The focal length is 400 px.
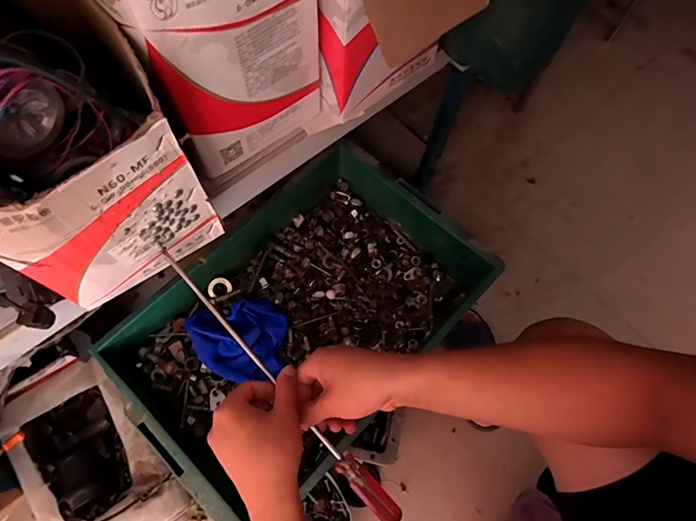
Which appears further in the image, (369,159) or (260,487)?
(369,159)

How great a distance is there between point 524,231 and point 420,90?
481mm

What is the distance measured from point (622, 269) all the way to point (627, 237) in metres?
0.111

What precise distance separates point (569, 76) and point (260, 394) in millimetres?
1163

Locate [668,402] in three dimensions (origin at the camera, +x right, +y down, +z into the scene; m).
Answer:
(0.250, 0.112, 0.313)

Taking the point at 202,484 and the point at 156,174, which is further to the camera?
the point at 202,484

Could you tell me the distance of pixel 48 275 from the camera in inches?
14.65

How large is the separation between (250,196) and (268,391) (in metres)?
0.275

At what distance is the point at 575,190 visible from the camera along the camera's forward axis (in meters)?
1.081

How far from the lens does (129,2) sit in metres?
0.317

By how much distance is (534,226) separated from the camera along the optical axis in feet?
3.459

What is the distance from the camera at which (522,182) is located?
110.6 cm

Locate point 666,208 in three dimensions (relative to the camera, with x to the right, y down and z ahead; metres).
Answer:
(0.866, -0.139, 1.125)

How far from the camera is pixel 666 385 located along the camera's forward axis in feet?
1.046

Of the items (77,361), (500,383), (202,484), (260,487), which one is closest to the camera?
(260,487)

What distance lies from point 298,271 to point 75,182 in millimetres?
463

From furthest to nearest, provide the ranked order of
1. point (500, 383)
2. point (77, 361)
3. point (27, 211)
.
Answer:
point (77, 361) > point (500, 383) > point (27, 211)

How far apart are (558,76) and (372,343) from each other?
0.862 metres

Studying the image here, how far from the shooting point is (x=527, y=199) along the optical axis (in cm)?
107.4

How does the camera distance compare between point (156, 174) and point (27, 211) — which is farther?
point (156, 174)

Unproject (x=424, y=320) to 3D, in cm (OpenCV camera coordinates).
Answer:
(13.6, 11.1, 72.3)

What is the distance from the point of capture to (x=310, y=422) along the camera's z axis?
401mm

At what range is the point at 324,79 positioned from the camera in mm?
529
